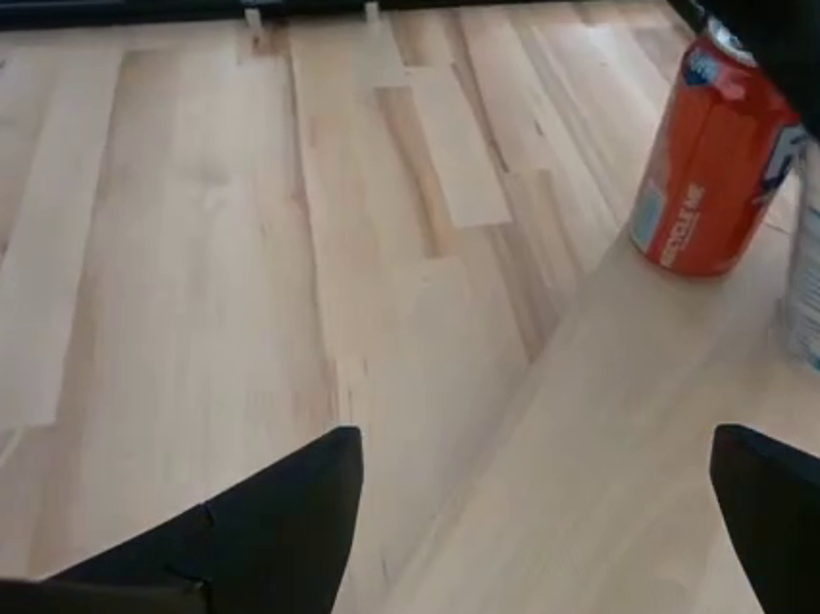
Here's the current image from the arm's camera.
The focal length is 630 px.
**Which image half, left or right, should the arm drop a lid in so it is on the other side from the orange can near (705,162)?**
left

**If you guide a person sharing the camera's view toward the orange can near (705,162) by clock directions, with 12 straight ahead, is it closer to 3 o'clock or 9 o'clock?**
3 o'clock

